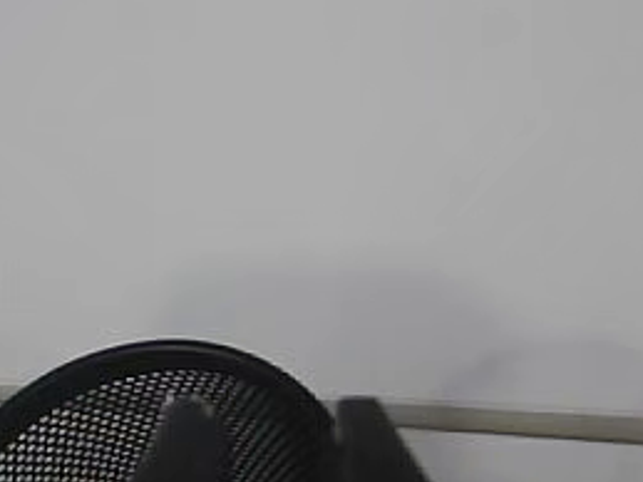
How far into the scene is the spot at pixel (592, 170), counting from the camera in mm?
365 mm.
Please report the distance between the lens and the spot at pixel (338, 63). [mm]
420 mm.
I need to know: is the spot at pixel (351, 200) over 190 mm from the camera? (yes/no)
Yes.
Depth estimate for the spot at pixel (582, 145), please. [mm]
372 mm.
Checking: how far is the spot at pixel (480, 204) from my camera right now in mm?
368 mm.
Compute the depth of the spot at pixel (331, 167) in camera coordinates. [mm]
391 mm.
